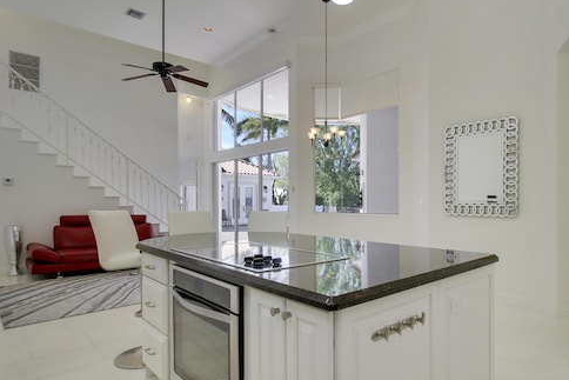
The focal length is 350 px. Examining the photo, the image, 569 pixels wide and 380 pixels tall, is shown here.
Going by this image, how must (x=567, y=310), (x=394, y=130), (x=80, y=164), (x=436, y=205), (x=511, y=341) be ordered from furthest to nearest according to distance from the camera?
(x=80, y=164), (x=394, y=130), (x=436, y=205), (x=567, y=310), (x=511, y=341)

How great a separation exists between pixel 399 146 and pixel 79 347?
4685 millimetres

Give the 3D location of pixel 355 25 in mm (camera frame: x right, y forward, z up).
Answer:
(1248, 6061, 2812)

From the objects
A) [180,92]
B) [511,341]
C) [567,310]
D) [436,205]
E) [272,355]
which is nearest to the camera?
[272,355]

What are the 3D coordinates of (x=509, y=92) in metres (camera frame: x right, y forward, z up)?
(2.51, 3.71, 1.08)

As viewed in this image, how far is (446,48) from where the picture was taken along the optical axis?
4.33 metres

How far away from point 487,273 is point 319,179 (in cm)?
488

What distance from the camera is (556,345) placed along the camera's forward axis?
2.61 m

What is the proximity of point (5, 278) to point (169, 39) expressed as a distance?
4.97 metres

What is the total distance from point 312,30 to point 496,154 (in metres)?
4.06

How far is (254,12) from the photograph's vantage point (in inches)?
237

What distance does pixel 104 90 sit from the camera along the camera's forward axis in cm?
822

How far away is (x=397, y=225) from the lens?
5336mm

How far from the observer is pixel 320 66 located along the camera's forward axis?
21.6ft

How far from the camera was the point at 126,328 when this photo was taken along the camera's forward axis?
11.3 ft

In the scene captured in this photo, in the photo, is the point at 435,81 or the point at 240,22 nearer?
the point at 435,81

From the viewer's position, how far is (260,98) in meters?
7.93

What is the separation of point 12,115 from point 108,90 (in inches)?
71.6

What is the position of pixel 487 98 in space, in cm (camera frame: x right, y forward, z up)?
(236, 389, 106)

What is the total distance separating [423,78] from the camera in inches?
187

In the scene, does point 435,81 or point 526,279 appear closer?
point 526,279

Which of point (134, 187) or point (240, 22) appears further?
point (134, 187)

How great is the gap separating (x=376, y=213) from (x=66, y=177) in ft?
19.2
